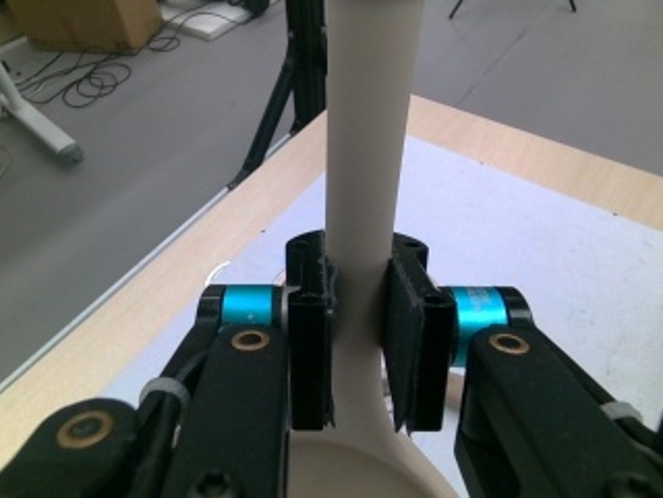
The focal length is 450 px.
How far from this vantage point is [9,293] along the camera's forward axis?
3.685 feet

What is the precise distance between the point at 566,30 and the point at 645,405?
2118mm

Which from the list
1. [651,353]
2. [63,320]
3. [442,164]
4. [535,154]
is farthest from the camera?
[63,320]

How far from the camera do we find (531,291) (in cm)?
36.7

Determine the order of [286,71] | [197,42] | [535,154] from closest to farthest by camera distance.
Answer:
[535,154], [286,71], [197,42]

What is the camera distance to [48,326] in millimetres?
1065

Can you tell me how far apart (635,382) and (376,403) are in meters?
0.30

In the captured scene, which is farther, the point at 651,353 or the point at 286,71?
the point at 286,71

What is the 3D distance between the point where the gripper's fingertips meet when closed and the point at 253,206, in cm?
34.3

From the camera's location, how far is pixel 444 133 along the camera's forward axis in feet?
1.70

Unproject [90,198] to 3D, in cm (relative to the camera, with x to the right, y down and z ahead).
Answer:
(-73.9, -15.5, 133.5)

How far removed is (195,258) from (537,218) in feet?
1.02

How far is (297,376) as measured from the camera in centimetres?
7.7

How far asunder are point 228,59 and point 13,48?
1002 millimetres

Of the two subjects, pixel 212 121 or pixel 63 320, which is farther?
pixel 212 121

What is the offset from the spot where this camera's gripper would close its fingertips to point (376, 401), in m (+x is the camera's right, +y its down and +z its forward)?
(0.006, 0.026, -0.014)

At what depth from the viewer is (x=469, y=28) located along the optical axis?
78.65 inches

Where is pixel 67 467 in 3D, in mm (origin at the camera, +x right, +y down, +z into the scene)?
(-29, 24, 48)

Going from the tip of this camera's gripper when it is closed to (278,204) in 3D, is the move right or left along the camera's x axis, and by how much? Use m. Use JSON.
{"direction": "left", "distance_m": 0.056}

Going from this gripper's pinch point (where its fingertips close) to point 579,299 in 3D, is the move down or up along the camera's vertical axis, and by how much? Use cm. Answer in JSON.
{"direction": "down", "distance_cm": 3.3}

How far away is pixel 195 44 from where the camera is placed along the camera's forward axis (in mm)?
1912

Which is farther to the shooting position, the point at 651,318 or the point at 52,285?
the point at 52,285

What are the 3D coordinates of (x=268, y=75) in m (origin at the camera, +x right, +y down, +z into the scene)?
(-0.251, -0.680, 1.755)

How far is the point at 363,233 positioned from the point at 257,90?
1.74 meters

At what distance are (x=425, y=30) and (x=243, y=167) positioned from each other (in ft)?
3.77

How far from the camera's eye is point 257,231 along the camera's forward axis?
1.360 feet

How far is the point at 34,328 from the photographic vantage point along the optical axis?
1.06m
